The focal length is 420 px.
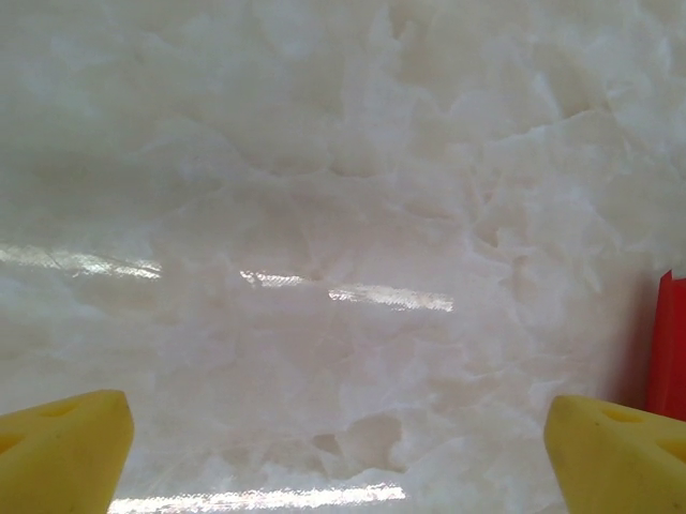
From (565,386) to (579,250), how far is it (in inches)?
2.75

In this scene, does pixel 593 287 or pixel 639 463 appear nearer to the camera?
pixel 639 463

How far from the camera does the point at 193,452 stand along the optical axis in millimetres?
161

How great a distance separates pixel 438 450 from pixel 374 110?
6.08 inches

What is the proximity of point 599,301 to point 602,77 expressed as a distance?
0.12 meters

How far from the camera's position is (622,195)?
0.22 metres

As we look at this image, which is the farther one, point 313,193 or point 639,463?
point 313,193

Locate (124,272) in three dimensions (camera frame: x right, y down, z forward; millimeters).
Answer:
(-76, 4, 151)

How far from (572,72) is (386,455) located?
204 millimetres

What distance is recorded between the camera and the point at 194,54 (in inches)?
6.06

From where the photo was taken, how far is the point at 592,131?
21.2 centimetres

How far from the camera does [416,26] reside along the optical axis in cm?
18.0

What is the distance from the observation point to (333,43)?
0.17 meters

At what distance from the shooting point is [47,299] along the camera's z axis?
144 millimetres

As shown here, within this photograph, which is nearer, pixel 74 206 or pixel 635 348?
pixel 74 206

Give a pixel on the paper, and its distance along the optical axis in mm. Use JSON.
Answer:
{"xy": [670, 343], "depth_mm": 212}

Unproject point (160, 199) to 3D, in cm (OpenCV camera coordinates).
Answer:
(-6.4, -2.2, 15.3)

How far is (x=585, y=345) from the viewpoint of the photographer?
217 mm
